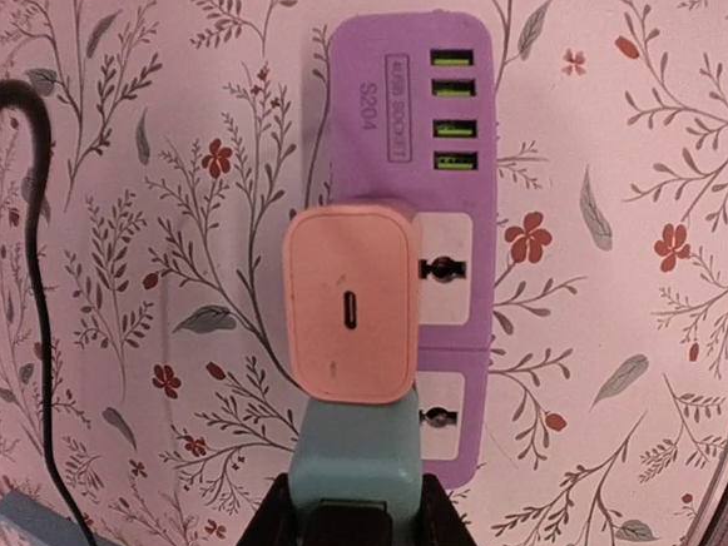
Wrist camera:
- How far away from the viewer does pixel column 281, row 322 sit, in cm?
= 16.8
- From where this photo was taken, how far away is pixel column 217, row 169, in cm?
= 16.0
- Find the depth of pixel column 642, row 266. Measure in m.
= 0.143
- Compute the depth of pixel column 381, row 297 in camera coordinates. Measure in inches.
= 3.3
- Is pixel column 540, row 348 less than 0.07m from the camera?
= nope
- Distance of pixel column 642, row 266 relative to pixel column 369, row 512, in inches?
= 5.4
